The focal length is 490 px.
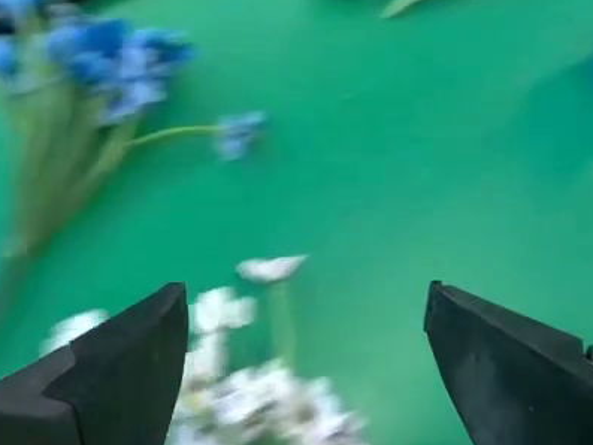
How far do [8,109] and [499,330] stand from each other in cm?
30.3

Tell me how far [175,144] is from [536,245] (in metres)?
0.24

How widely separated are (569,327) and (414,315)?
0.338 feet

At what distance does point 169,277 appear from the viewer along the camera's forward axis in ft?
0.89

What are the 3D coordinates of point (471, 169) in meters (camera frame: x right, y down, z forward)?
(0.119, -0.036, 0.337)

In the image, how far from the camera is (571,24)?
1.323 ft

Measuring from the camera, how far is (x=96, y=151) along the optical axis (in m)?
0.28

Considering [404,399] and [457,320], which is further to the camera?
[404,399]

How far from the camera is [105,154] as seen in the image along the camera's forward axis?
280 mm

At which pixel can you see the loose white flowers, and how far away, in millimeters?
(251,394), 219 millimeters

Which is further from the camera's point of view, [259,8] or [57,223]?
[259,8]

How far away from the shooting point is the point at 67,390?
5.9cm

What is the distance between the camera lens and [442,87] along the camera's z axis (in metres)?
0.36

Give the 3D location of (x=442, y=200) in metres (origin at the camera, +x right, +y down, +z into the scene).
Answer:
(0.096, -0.014, 0.324)

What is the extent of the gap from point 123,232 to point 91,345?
0.703 ft

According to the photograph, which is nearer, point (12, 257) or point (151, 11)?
point (12, 257)

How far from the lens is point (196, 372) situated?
0.23 m

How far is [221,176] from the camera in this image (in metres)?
0.30
